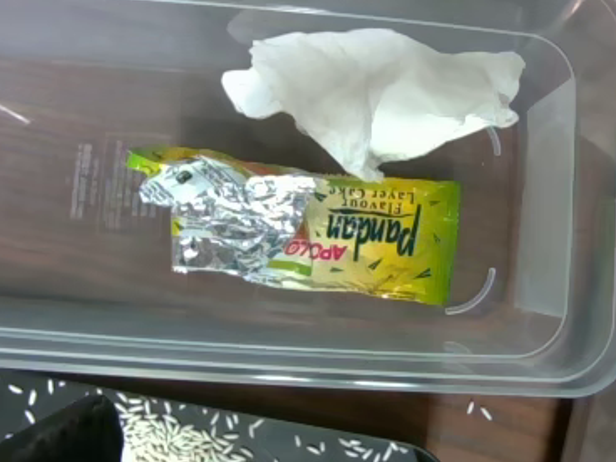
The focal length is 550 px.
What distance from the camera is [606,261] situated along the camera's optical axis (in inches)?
6.12

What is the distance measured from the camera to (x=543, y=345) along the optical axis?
0.588 ft

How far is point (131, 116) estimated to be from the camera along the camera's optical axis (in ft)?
0.89

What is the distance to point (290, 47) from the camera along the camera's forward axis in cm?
20.6

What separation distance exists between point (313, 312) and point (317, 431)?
54mm

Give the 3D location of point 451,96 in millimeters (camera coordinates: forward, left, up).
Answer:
(200, -54, 51)

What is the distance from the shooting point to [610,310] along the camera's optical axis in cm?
15.2

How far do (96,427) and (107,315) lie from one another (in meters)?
0.18

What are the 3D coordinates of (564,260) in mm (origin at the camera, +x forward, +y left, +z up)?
(181, -90, -10)

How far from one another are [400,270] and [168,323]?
0.363ft

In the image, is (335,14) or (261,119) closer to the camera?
(335,14)

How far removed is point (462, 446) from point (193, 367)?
0.14 m

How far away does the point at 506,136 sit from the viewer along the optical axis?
25.6 cm

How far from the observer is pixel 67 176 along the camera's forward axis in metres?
0.27

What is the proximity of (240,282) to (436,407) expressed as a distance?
0.358ft

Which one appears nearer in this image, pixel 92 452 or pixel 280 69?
pixel 92 452

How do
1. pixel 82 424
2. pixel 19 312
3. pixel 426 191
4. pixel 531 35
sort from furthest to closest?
pixel 19 312
pixel 426 191
pixel 531 35
pixel 82 424

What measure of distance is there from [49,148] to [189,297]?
9.8cm

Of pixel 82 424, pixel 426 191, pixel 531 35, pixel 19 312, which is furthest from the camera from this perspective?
pixel 19 312

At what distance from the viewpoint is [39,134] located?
276 millimetres

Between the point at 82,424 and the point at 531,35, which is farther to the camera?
the point at 531,35

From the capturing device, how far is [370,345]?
0.830 ft

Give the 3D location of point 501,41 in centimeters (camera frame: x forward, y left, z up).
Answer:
(19.5, -7.2, 7.1)
